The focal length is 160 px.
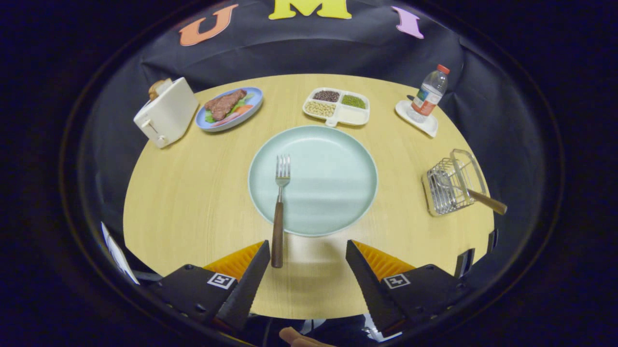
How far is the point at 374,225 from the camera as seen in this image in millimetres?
224

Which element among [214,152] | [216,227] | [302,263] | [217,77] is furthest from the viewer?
[217,77]

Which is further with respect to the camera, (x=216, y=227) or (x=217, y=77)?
(x=217, y=77)

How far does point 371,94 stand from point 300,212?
18.24 inches

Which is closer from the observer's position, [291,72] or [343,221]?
[343,221]

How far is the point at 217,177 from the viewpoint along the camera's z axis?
266mm

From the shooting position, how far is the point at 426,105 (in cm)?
27.8

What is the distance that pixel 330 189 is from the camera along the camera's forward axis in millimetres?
250

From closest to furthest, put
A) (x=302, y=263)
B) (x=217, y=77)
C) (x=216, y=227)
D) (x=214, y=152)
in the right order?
(x=302, y=263), (x=216, y=227), (x=214, y=152), (x=217, y=77)

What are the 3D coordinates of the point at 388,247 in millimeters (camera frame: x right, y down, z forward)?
(121, 129, 203)

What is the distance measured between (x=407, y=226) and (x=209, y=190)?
371 mm

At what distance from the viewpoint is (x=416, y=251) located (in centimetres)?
19.2

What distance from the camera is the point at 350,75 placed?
57.2 cm

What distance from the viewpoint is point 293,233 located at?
0.20 m

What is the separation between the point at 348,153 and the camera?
281mm

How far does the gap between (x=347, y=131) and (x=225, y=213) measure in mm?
311

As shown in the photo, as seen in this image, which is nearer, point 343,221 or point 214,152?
point 343,221

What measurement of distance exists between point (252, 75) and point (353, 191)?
72.6 centimetres

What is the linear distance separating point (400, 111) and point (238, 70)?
0.70 metres

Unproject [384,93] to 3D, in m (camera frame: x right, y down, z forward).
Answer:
(0.247, -0.339, 0.424)

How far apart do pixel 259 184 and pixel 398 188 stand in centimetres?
24.4

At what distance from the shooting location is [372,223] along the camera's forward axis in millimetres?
226

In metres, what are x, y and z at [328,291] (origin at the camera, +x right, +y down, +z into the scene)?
(0.022, 0.198, 0.171)
